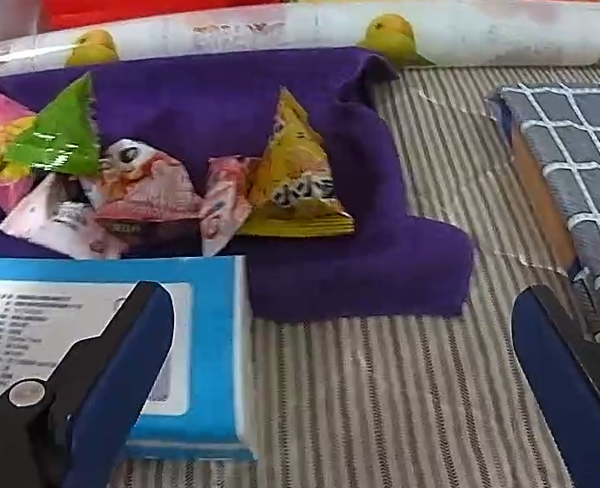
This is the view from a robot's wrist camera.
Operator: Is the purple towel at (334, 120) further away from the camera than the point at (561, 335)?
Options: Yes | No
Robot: Yes
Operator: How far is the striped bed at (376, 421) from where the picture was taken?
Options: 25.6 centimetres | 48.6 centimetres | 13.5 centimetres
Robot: 25.6 centimetres
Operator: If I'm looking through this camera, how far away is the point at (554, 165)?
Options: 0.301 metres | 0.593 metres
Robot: 0.301 metres
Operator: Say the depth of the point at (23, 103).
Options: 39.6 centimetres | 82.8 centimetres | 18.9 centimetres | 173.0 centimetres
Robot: 39.6 centimetres
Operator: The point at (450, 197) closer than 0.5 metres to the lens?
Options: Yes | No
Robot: Yes
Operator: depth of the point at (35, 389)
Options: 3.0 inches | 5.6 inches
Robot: 3.0 inches
